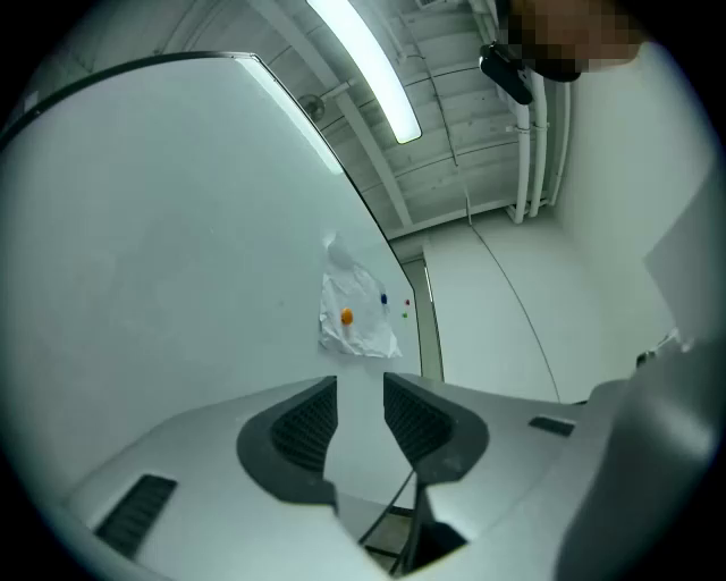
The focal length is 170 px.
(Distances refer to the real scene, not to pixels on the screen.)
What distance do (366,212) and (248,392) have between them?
53.0 centimetres

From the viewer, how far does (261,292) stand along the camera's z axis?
17.1 centimetres

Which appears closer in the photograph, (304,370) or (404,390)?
(404,390)

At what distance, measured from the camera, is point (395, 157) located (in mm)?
1234

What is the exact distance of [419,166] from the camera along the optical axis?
1279 millimetres

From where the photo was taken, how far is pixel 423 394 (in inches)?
2.66

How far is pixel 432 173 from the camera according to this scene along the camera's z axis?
131.7 cm

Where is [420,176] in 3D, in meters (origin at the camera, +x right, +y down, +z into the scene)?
(0.530, -1.039, 1.362)

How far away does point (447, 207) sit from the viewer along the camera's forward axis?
1.584 meters

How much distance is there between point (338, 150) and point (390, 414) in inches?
67.19

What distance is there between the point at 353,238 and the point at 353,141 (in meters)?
1.339

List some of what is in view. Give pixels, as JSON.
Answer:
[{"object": "paper", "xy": [354, 318]}]

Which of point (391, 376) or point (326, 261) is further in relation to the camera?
point (326, 261)

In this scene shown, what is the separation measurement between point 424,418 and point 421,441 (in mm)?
16

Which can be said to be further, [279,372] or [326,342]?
[326,342]

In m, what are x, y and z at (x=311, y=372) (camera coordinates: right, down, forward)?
(-0.064, 0.105, 0.198)

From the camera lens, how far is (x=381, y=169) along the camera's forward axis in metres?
1.296

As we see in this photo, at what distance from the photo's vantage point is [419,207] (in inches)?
64.16
